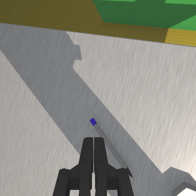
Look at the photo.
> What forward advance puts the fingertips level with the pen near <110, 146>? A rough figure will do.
Approx. 7 cm.
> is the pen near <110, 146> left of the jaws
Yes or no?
No.
